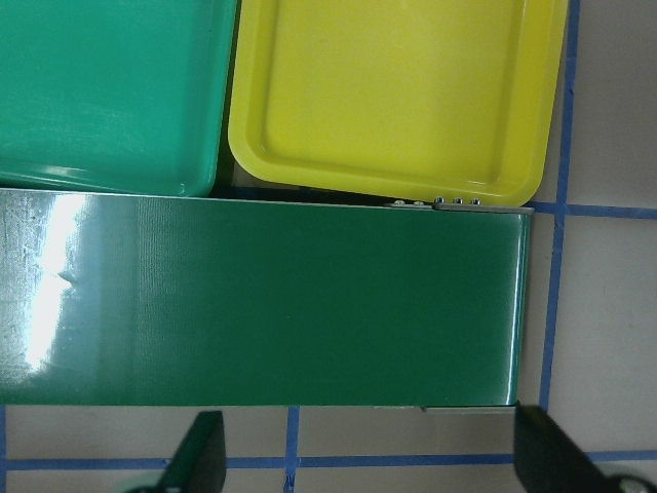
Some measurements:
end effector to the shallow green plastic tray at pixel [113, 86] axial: 9.5 inches
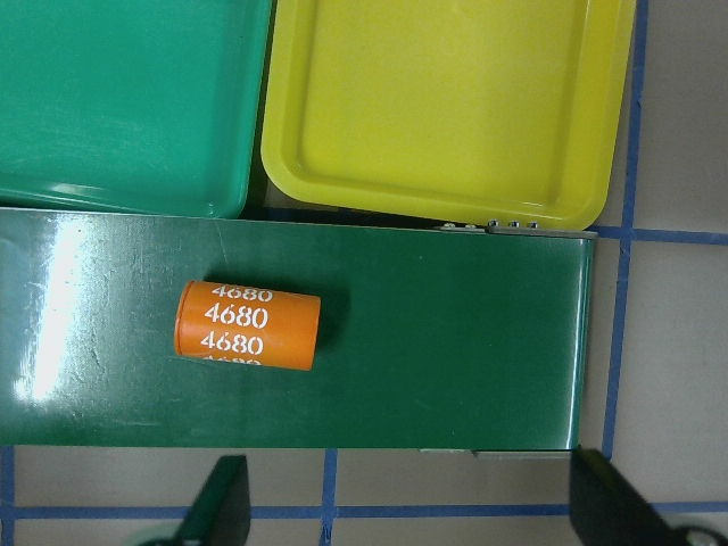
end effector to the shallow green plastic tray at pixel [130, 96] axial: 9.7 inches
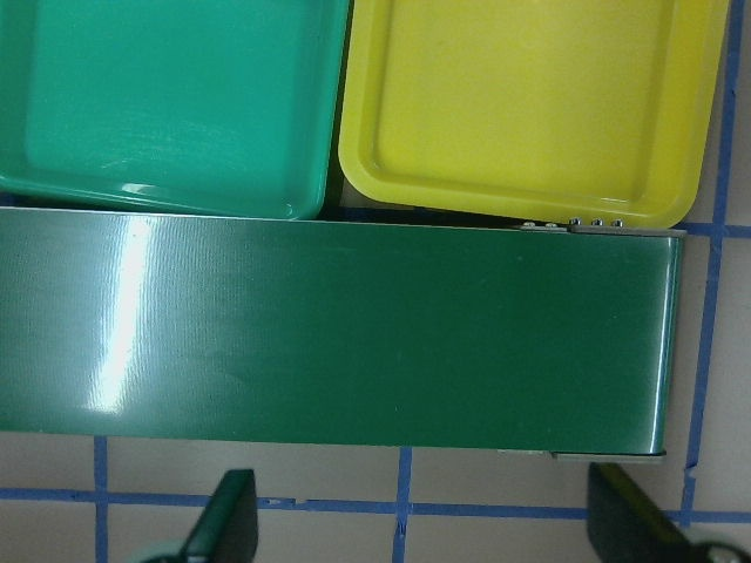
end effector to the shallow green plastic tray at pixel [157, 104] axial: 10.6 inches
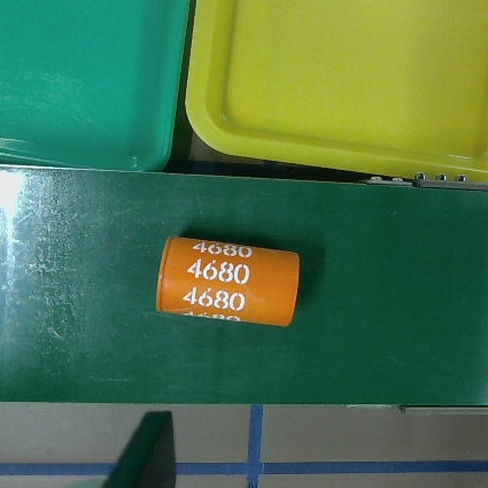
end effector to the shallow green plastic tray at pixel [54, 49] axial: 9.6 inches
